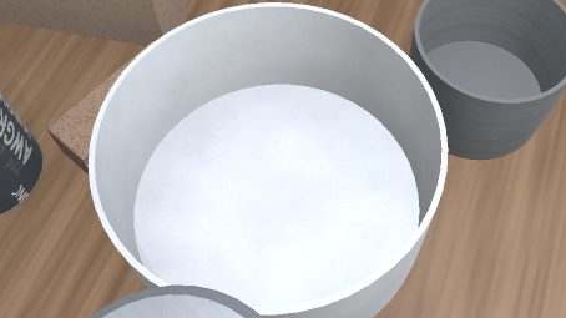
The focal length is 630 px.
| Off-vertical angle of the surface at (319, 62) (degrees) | 0 degrees |
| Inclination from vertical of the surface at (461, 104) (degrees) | 0 degrees |
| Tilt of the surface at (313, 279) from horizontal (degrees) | 0 degrees |
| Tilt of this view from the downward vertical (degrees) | 29 degrees |
